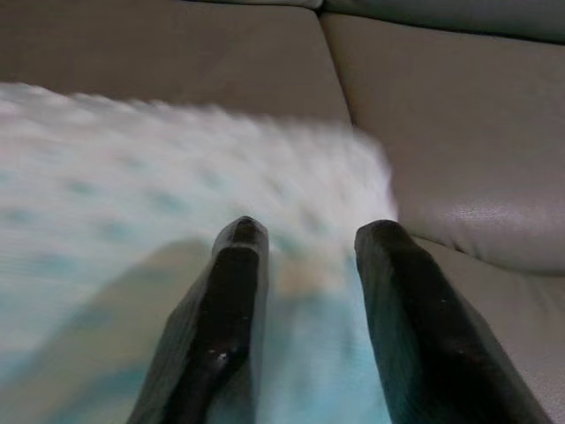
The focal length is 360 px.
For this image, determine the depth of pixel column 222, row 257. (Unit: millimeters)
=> 73 millimeters
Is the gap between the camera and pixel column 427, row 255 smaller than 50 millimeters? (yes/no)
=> No
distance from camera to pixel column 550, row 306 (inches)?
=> 10.5 inches
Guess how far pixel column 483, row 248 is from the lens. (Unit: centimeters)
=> 28.6 centimeters
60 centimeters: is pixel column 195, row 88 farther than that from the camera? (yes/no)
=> No
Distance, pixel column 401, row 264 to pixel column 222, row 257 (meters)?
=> 0.037 meters
